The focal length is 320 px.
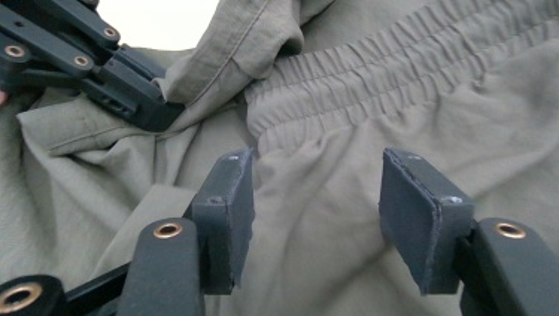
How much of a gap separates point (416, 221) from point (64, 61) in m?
0.146

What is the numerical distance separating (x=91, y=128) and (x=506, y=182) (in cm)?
20.4

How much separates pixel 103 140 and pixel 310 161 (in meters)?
0.108

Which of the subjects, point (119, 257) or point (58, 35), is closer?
point (119, 257)

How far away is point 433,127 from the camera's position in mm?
169

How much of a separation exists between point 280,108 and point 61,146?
4.39 inches

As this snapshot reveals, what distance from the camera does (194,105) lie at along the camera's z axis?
177 millimetres

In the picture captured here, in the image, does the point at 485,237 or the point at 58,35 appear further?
the point at 58,35

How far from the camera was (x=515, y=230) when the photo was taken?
6.7 centimetres

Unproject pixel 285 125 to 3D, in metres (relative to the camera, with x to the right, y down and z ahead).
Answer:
(0.004, -0.018, 0.180)

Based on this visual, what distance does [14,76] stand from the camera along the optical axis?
0.125m

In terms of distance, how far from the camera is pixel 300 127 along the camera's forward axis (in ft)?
0.587

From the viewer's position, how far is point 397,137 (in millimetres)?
168

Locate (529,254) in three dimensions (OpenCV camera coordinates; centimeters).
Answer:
(4.8, 1.8, 6.0)

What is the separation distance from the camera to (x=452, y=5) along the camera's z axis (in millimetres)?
187

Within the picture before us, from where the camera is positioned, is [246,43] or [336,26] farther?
[336,26]

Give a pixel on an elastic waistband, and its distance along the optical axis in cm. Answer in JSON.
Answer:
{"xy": [392, 66], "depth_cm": 18.5}

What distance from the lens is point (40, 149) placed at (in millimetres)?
157
